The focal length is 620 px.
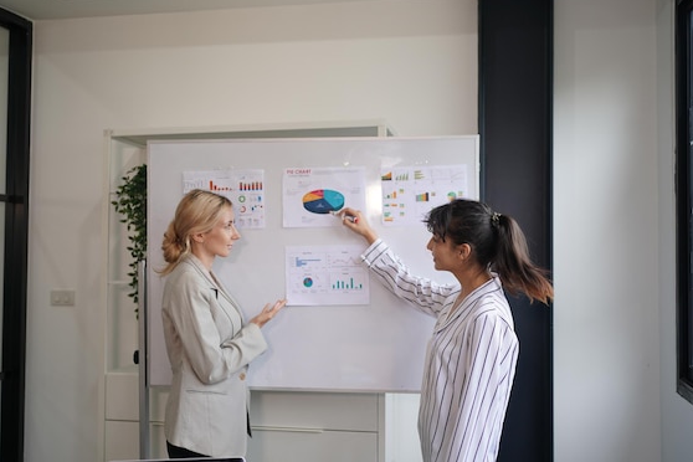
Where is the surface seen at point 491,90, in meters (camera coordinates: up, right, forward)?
(0.66, 0.68, 2.91)

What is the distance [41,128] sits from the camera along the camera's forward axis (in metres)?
3.36

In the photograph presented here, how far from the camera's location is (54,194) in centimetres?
333

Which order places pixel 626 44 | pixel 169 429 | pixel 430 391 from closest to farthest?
pixel 430 391 < pixel 169 429 < pixel 626 44

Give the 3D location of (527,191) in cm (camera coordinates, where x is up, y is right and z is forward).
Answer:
(18, 84, 288)

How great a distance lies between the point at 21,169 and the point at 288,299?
1819mm

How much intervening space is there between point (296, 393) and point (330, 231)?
0.70 m

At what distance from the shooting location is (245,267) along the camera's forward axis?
2.50 metres

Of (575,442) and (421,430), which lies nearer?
(421,430)

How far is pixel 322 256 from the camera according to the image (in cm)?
245

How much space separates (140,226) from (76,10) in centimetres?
123

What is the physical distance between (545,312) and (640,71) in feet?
3.88

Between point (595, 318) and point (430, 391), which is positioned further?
point (595, 318)

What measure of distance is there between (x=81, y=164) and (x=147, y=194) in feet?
2.90

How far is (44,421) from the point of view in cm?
334

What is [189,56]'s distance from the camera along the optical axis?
320cm

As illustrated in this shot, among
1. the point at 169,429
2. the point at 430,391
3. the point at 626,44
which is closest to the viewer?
the point at 430,391

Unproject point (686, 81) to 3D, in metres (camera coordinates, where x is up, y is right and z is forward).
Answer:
(0.60, 1.37, 2.51)

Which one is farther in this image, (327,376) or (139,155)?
(139,155)

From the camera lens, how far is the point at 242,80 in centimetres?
316

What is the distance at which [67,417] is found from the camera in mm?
3305

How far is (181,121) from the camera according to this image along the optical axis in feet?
10.5

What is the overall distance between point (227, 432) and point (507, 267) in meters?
1.18
